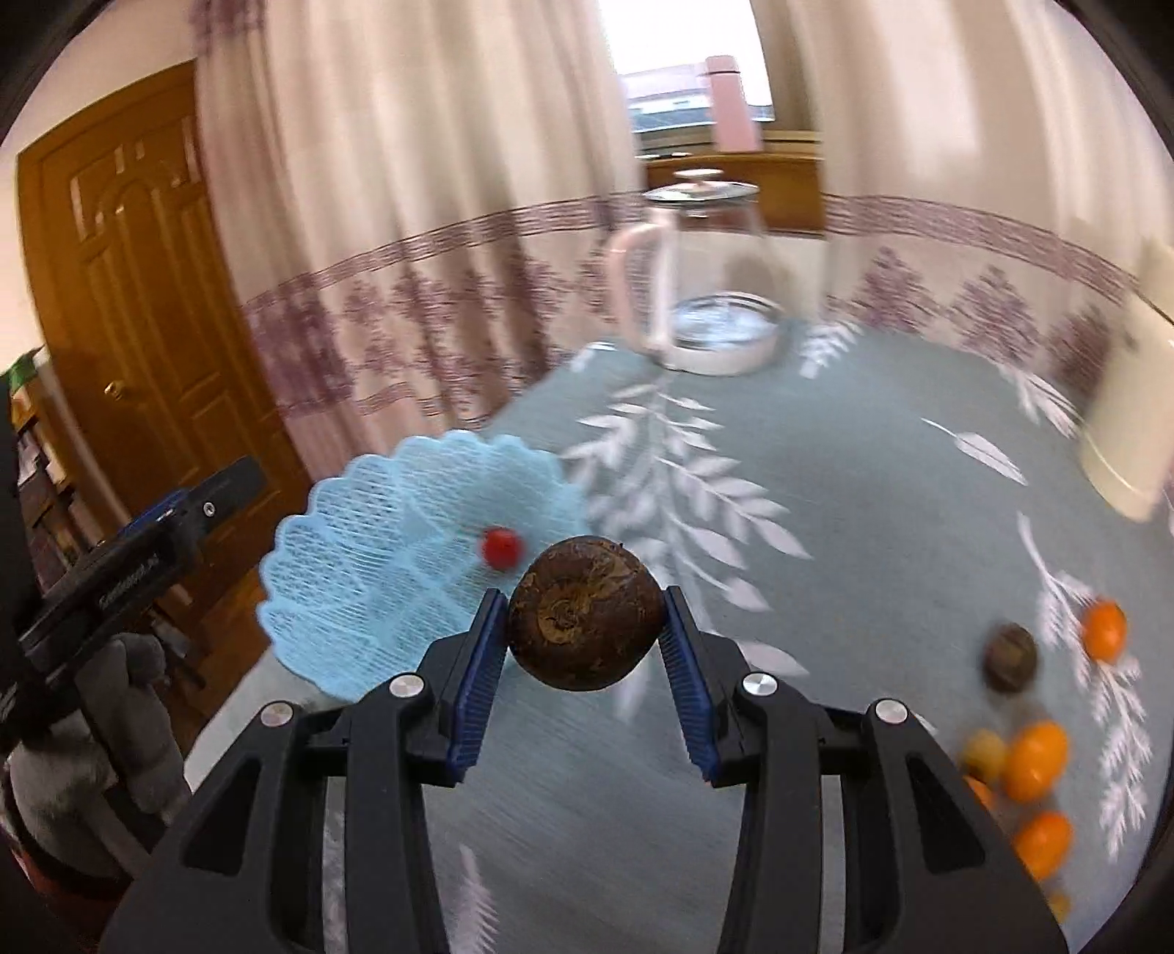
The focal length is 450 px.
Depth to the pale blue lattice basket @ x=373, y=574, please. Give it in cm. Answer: 30.1
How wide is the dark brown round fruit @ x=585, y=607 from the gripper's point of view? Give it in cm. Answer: 3.7
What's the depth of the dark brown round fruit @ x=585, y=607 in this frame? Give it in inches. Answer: 4.2
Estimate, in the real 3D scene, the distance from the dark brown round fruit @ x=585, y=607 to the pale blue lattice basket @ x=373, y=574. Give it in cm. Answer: 25.0
